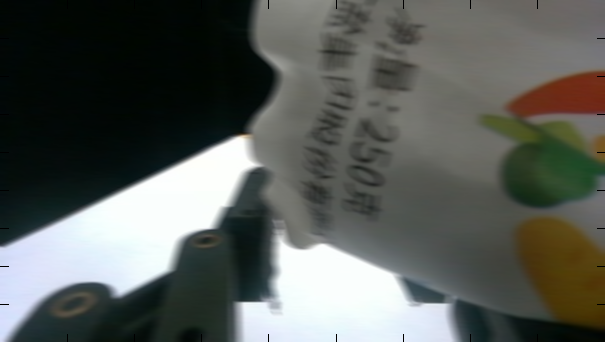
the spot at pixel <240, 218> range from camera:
0.082 meters
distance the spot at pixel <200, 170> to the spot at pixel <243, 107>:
0.981 meters
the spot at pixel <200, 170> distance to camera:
0.425 meters
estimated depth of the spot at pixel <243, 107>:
1.358 meters
